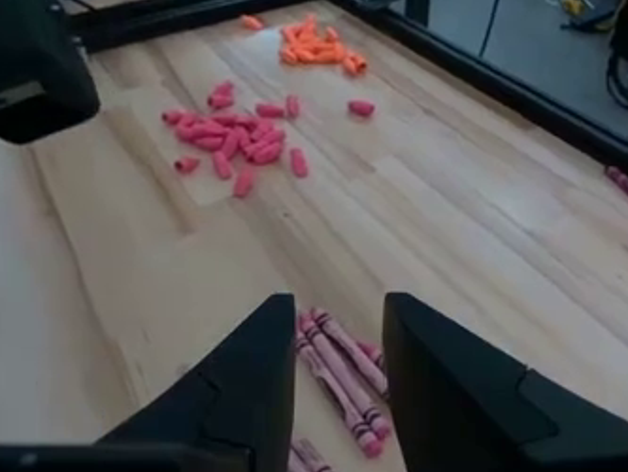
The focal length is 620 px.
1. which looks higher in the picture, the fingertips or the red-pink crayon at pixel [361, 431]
the fingertips
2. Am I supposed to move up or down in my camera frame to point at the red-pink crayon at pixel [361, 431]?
down
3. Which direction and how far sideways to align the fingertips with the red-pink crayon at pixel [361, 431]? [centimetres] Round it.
right 3 cm
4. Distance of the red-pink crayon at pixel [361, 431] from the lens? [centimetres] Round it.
30 cm
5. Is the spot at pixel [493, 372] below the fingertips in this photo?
yes
